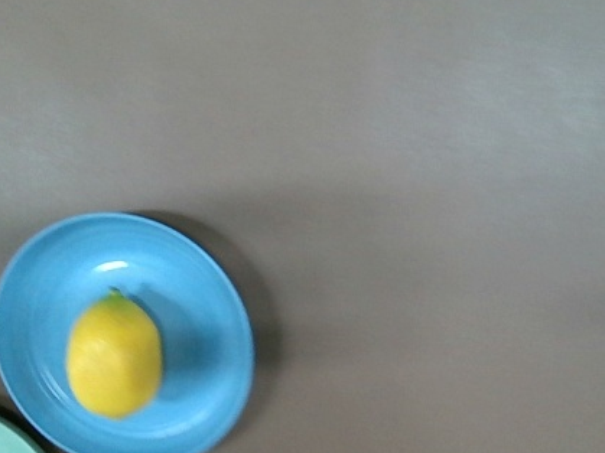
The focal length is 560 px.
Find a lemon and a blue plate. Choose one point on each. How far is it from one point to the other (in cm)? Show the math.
Lemon: pixel (116, 345), depth ~ 37.4 cm
Blue plate: pixel (90, 254), depth ~ 40.9 cm
Gap across the image ~ 7.1 cm
Depth gap = 40.9 - 37.4 = 3.5 cm
Straight-line distance = sqrt(gap across the image**2 + depth gap**2) = sqrt(7.1**2 + 3.5**2) = 7.9 cm
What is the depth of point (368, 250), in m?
0.40
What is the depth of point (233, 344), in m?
0.41
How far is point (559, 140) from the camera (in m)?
0.37
